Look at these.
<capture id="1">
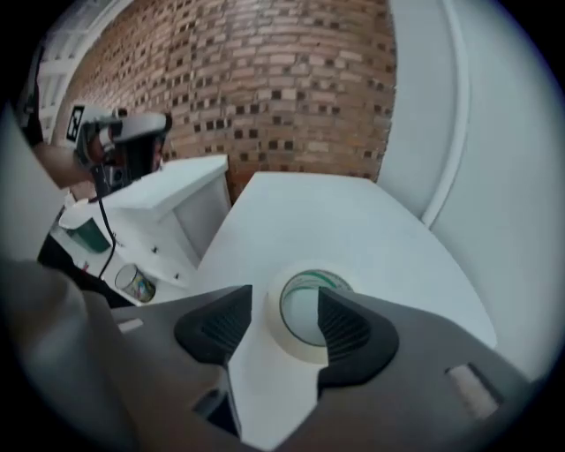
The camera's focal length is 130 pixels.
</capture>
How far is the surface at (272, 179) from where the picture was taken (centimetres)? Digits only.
55.6

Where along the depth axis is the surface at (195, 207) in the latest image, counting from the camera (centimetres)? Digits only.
48.9

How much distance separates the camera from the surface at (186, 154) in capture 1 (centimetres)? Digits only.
63.0

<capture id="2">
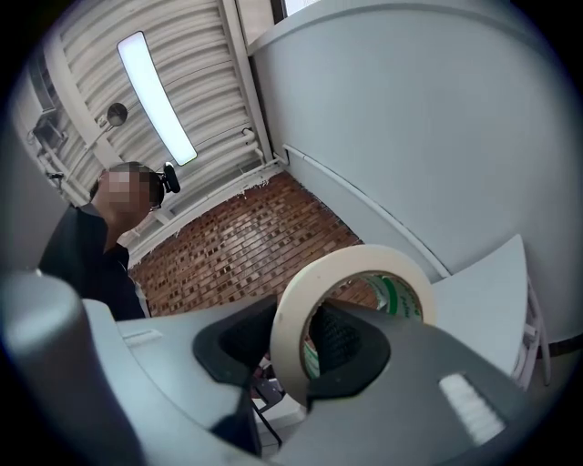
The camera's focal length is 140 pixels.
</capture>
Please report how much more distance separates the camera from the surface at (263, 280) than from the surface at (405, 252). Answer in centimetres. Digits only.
29.7

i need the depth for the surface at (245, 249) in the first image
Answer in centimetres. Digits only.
25.9

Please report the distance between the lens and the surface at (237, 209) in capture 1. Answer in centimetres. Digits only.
37.1

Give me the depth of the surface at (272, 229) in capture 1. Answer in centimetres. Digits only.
30.6

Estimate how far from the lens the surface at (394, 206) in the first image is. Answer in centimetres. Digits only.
42.2

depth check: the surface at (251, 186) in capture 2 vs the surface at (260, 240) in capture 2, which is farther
surface at (251, 186) in capture 2

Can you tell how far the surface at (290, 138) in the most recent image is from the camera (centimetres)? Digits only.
113.2

